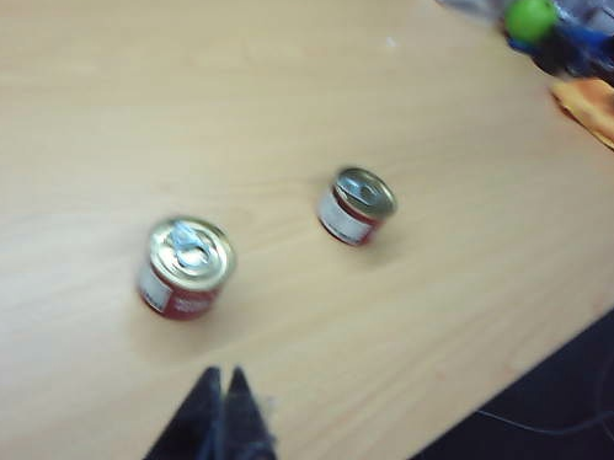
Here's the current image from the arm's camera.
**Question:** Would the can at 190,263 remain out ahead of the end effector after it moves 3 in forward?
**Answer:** Yes.

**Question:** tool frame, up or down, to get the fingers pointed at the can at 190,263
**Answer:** Down.

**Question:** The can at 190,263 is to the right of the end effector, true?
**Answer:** No.

